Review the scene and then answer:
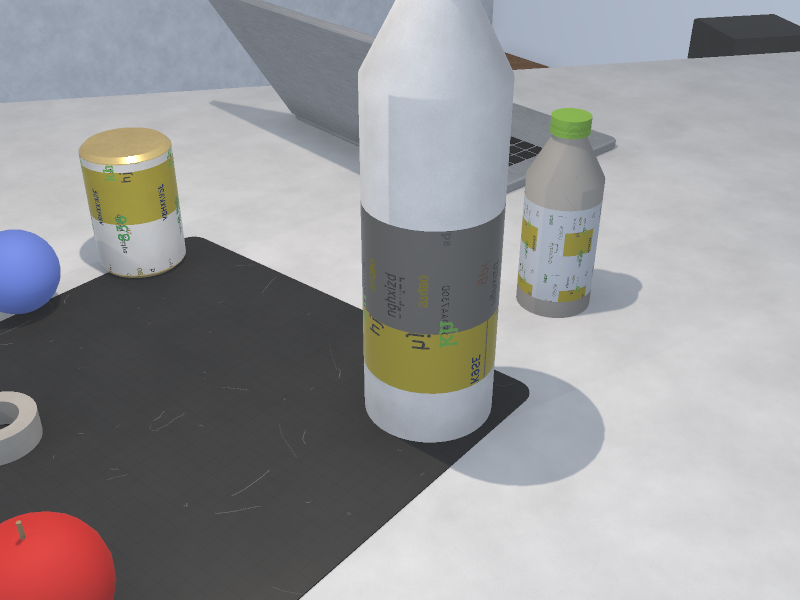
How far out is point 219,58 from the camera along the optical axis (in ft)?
11.027

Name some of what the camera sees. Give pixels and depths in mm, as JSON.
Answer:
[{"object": "can", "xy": [133, 201], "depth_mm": 741}, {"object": "ball", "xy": [26, 271], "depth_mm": 696}]

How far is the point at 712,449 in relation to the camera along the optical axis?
0.597 meters

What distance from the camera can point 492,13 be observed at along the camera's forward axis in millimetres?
4132

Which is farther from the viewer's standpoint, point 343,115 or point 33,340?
point 343,115

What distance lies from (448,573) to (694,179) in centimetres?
60.2

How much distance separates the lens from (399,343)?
56.5 centimetres

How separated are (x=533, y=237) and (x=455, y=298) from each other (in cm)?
18.2

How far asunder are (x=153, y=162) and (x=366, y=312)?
0.861ft

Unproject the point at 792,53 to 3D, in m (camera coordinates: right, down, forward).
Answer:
(0.577, -0.362, 1.347)

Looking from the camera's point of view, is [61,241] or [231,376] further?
[61,241]

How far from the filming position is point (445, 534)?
53.3 cm

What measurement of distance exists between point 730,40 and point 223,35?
1777mm

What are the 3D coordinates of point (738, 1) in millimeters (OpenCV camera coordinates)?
(1176, -1037, 3186)

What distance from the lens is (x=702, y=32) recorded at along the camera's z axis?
2.609 m

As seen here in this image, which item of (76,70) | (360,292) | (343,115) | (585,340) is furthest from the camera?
(76,70)

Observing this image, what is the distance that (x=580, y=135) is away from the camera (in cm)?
66.8

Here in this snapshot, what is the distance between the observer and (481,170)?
0.508m
